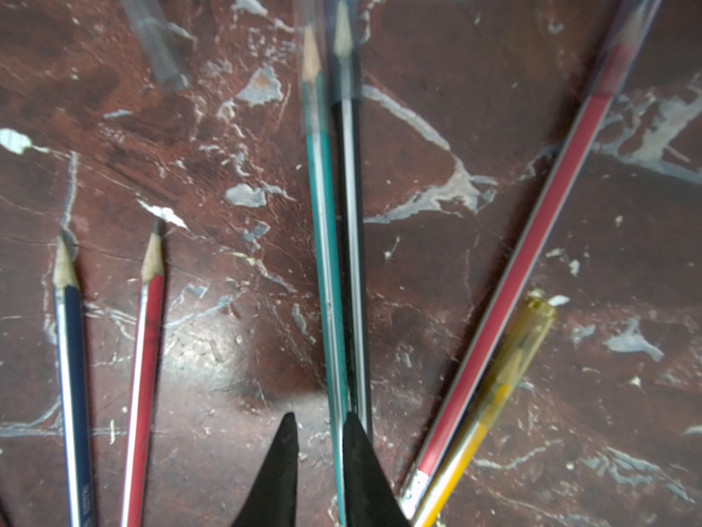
Question: Of the spot at (x=593, y=297) and the spot at (x=41, y=312), which lies nearer to the camera?
Answer: spot at (x=41, y=312)

Question: depth from camera for the spot at (x=291, y=284)
Give it in centimetres. A rough figure will do. Leave out the unit.
Answer: 10

Question: distance the spot at (x=455, y=274) and the spot at (x=41, y=312)
Give it in centimetres. A rough figure will do. Leave out the unit.
Answer: 15

Question: In this picture, how far from the camera is the spot at (x=455, y=274)? Give it in centimetres. A rough figure will do. Leave out the unit.
Answer: 11

